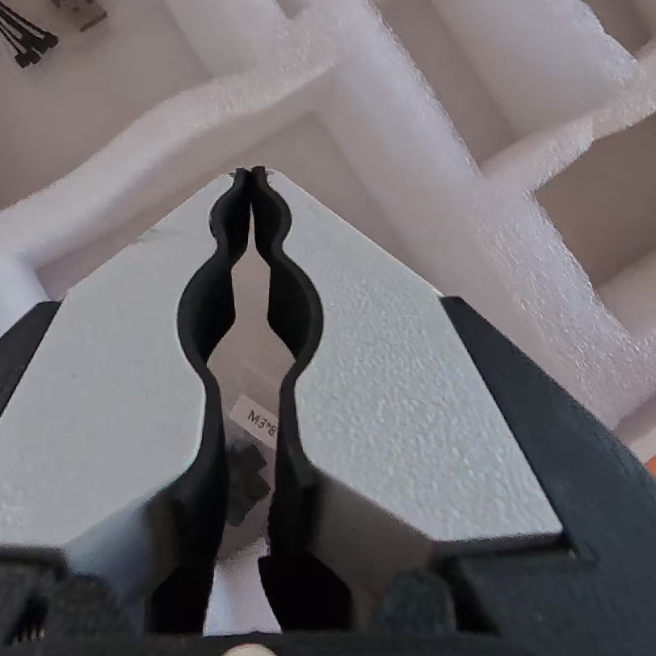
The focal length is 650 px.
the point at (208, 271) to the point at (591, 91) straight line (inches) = 6.3
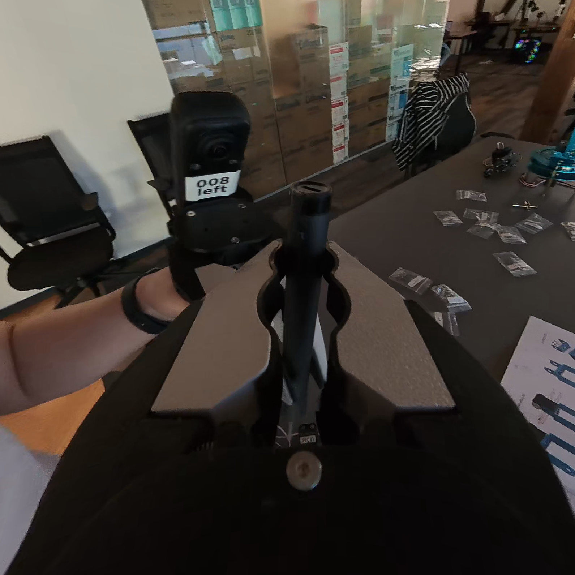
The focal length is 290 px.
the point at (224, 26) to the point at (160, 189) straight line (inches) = 53.4
